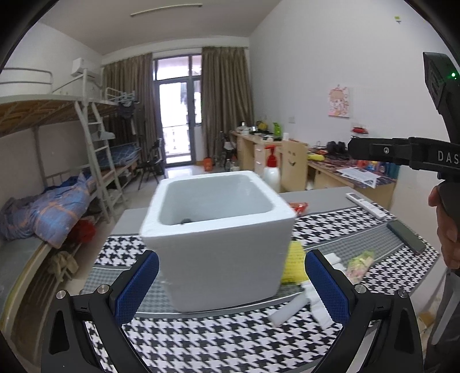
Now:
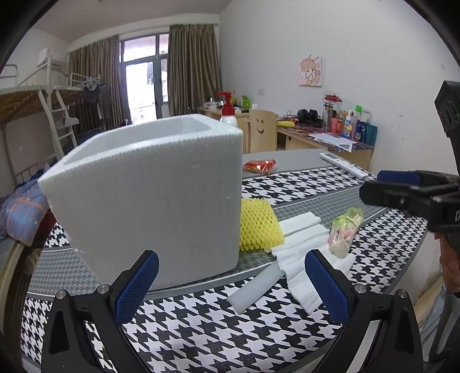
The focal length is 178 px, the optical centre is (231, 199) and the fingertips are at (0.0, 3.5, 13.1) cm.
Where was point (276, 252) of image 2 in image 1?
[304, 285]
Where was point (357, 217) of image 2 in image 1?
[369, 259]
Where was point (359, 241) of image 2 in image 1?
[368, 278]
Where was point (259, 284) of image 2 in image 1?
[291, 307]
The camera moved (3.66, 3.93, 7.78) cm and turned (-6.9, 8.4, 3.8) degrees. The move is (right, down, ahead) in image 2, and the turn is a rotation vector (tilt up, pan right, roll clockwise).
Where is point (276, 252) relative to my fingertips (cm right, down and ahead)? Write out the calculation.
In image 1: (304, 285)
Lens distortion: too large to triangulate
Depth ≈ 20.9 cm
Right of the camera ≈ 5.6 cm
Down from the camera ≈ 6.5 cm
Offset = (right, down, depth) − fingertips = (5.6, 6.5, 20.9) − (0.0, 3.5, 13.1) = (5.6, 3.0, 7.8) cm
Between the fingers? no
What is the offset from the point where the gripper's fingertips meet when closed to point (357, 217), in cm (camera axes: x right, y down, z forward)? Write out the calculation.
In image 1: (369, 259)
Lens distortion: too large to triangulate
Depth ≈ 23.0 cm
Right of the camera ≈ 20.0 cm
Down from the camera ≈ 2.7 cm
Offset = (right, down, depth) − fingertips = (20.0, 2.7, 23.0) − (0.0, 3.5, 13.1) = (20.0, -0.8, 9.9) cm
Between the fingers? no
